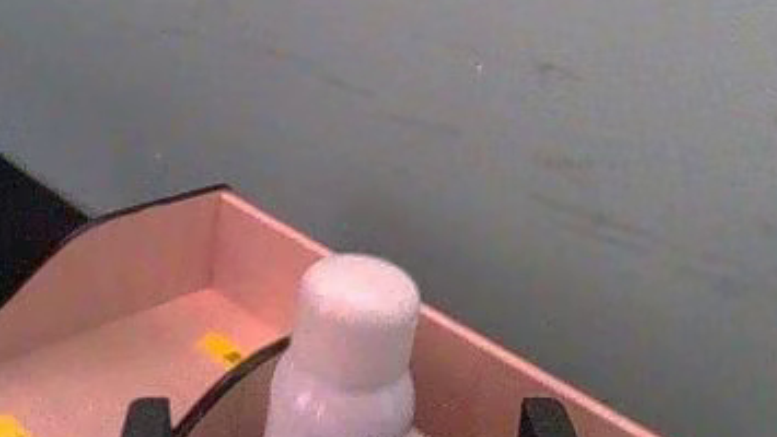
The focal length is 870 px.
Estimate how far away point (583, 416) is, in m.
0.302
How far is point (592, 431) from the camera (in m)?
0.300
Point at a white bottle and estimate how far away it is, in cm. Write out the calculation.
Location: (338, 427)
Opposite edges: (268, 411), (411, 433)
Size in the image = sqrt((411 - 268)^2 + (433 - 411)^2) = 145 px
Actual size ≈ 4.3 cm
Depth = focal length * actual size / size in the image = 870 * 4.3 / 145 = 25.8 cm
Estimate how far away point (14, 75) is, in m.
0.751
